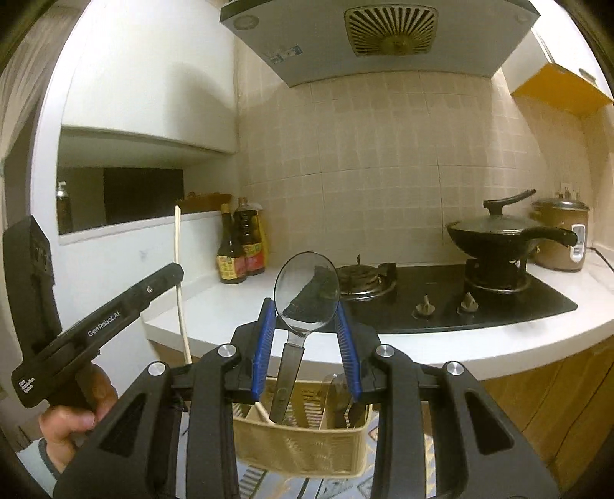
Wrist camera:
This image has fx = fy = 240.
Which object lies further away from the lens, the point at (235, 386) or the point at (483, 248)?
point at (483, 248)

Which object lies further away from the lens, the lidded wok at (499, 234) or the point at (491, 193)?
point at (491, 193)

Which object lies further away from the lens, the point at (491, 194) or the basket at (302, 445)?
point at (491, 194)

